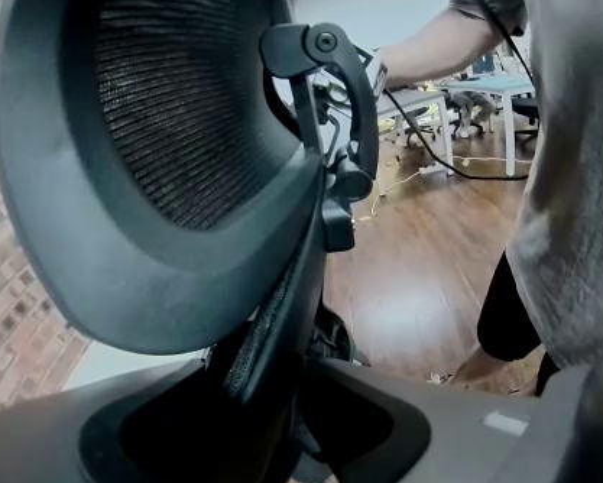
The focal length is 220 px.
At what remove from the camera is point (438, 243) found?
1.346 m

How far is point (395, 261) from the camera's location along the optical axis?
1375 mm

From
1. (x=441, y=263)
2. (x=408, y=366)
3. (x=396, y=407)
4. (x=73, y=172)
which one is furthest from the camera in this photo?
(x=441, y=263)

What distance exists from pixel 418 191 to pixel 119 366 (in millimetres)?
2255

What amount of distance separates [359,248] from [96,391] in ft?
5.327

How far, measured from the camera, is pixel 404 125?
2.608 meters

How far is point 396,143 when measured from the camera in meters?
2.910

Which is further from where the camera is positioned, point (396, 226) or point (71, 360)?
point (396, 226)

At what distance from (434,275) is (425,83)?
2.649 m

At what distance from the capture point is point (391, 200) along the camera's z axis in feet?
6.281

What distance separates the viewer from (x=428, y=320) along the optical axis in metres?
0.998

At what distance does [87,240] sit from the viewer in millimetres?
44

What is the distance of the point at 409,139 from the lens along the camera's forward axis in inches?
108.77

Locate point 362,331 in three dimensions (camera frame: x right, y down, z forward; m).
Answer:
(0.324, 0.459, 1.084)

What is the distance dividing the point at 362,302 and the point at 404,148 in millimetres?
2402

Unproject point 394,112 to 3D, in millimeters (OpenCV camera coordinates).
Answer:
(1082, -1438, 2266)

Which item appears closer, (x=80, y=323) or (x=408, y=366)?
(x=80, y=323)
